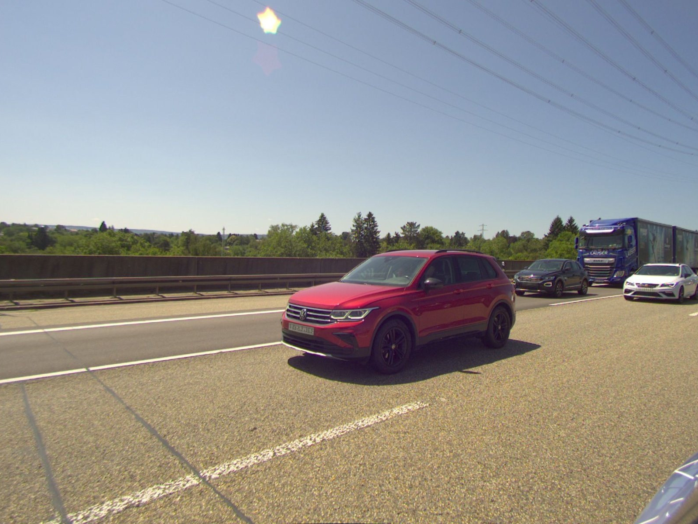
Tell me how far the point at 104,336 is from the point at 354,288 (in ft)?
16.2

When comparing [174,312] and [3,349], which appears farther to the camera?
[174,312]

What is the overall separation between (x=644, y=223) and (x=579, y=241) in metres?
3.62

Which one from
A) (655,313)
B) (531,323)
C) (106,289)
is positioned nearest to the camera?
(531,323)

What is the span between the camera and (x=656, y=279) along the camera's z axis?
1596 centimetres

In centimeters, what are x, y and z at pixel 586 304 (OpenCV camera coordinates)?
(784, 135, 1450)

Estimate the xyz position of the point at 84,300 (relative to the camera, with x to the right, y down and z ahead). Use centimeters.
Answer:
(-806, 112, 1306)

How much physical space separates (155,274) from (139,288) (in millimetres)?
699

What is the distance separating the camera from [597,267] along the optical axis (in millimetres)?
24872

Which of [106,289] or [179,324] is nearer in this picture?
[179,324]

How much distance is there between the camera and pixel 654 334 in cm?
885

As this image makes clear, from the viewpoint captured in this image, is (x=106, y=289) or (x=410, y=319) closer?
(x=410, y=319)

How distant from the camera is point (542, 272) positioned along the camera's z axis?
17.4 metres

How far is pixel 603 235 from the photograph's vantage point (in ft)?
86.6

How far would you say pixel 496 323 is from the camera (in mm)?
7526

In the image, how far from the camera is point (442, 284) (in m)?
6.06

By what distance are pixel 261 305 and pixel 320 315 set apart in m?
7.66

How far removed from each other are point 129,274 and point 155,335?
8.08 meters

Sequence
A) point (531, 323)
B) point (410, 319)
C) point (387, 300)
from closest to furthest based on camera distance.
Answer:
point (387, 300) < point (410, 319) < point (531, 323)

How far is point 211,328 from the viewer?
350 inches

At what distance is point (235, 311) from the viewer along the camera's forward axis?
38.2 ft

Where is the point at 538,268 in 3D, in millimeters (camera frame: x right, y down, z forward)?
(7904, 267, 18252)

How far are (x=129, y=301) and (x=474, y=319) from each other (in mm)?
10992
